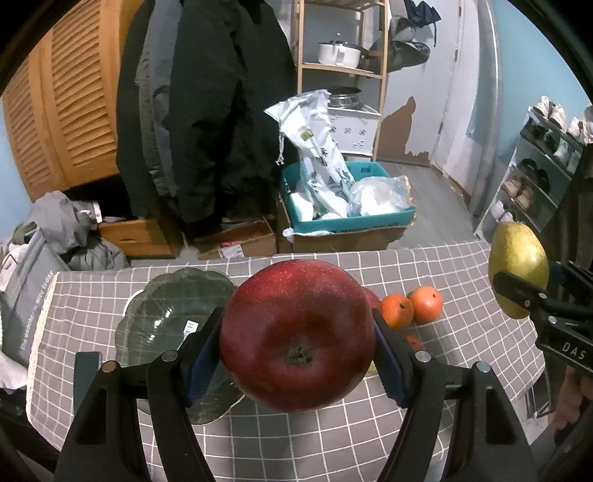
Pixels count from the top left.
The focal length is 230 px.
Operator: At what distance from the camera does the spot at (102,214) appear? Reply in plain English.
Robot: By my estimate, the spot at (102,214) is 70.2 cm from the camera.
Operator: Let me check the distance from the spot at (102,214) to the spot at (384,235). Reply in plain English.
Robot: Measured point to point, the spot at (102,214) and the spot at (384,235) are 108.9 cm apart.
Operator: Determine the distance from the spot at (287,127) to the spot at (238,341). Reply in plain English.
Robot: The spot at (287,127) and the spot at (238,341) sit about 48.7 cm from each other.
Operator: Estimate the real-world distance between the spot at (181,373) and the spot at (241,414). Reply in plain English.
Robot: In the real scene, the spot at (181,373) and the spot at (241,414) are separated by 25.1 cm, point to point.
Operator: Quick one: depth of the spot at (384,235)? Reply in plain English.
Robot: The depth of the spot at (384,235) is 62.2 cm.
